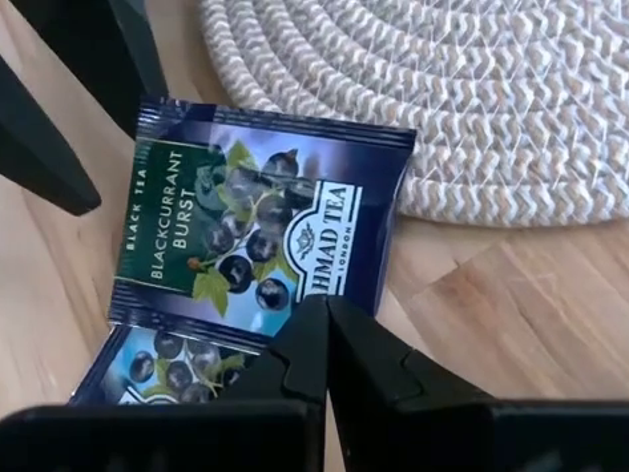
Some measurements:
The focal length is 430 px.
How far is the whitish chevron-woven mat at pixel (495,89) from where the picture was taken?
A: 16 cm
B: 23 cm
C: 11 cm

C

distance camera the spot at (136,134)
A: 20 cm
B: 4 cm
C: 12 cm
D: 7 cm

C

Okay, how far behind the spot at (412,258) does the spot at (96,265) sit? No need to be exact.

3 cm

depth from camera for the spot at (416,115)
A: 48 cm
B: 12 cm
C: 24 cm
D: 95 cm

B

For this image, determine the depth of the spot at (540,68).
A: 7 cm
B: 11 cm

B

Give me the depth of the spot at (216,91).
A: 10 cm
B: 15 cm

B

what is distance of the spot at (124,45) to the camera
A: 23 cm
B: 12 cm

B

